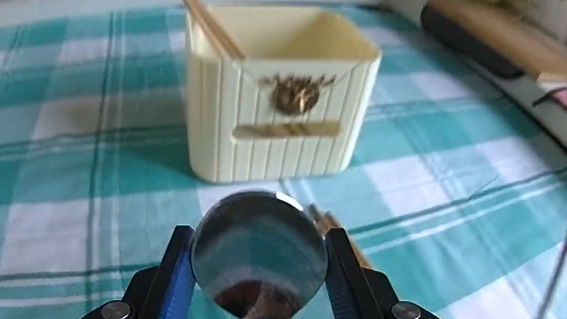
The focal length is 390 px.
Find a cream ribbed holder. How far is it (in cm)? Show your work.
Location: (283, 111)
Edges: (185, 94), (370, 94)
Apparent span = 370 − 185 = 185 px
Actual span ≈ 15.4 cm
Distance = focal length × actual span / apparent span = 390 × 15.4 / 185 = 32.5 cm
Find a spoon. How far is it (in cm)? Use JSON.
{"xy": [259, 257], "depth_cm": 11.8}
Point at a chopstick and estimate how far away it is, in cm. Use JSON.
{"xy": [200, 13], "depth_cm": 34.9}
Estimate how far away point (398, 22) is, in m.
0.752
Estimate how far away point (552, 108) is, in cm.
45.2
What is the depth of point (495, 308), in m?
0.258
